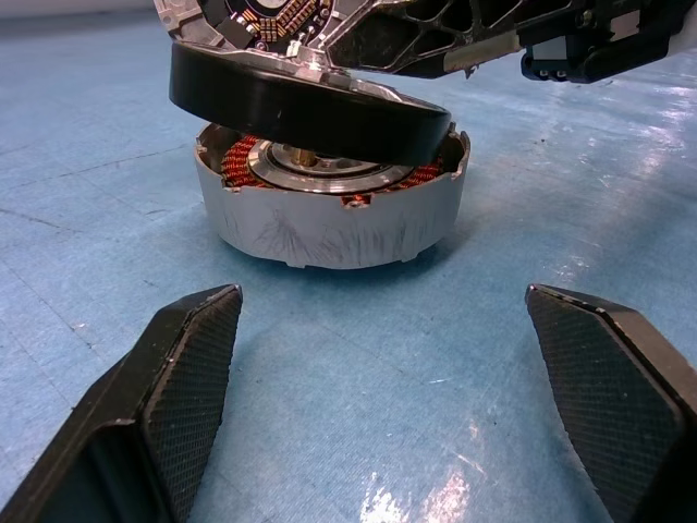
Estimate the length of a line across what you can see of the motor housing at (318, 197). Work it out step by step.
Physical span ≈ 8.1 cm
Edges: (204, 195), (460, 200)
Span in pixels = √((460 - 204)² + (200 - 195)²) = 256 px
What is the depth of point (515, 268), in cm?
14.8
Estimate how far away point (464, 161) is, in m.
0.13
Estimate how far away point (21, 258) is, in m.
0.14
